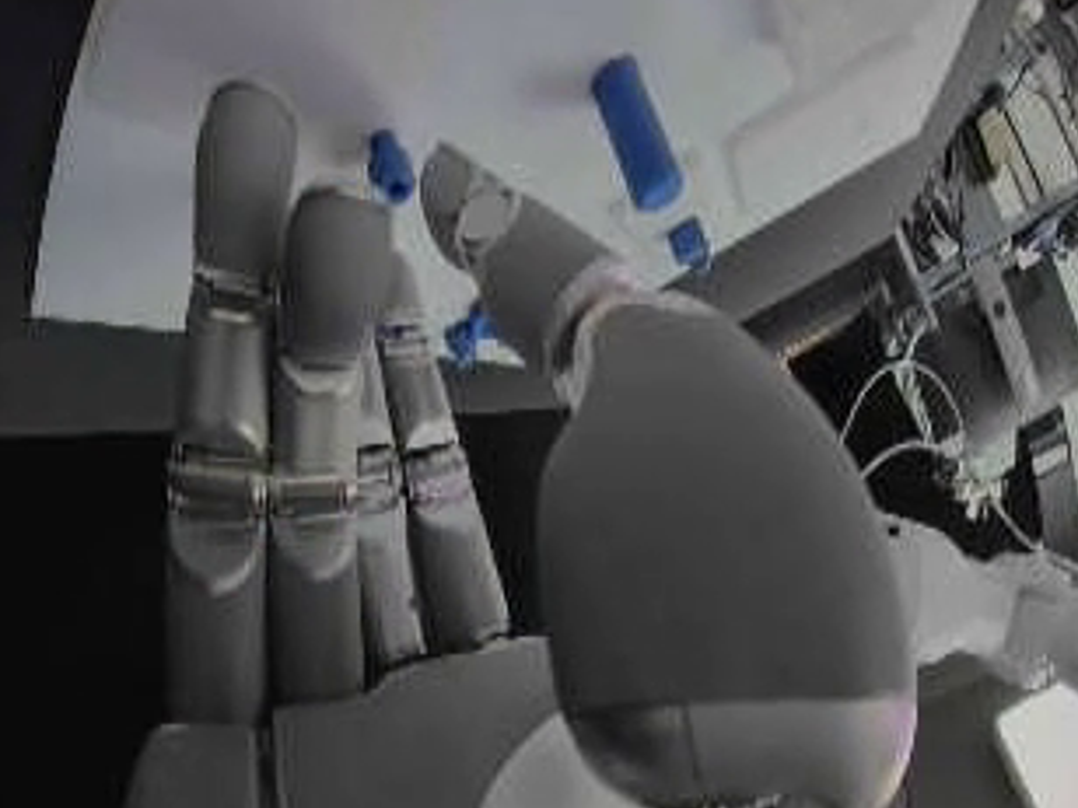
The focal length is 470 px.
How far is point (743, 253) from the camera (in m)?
0.414
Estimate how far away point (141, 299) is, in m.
0.151
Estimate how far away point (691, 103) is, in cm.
17.8
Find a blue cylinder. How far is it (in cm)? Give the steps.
Location: (638, 138)
Edges: (607, 65), (664, 204)
Apparent size = √((664 − 607)² + (204 − 65)²) = 150 px
Real size ≈ 4.0 cm
Distance = focal length × real size ÷ apparent size = 470 × 4.0 ÷ 150 = 12.5 cm
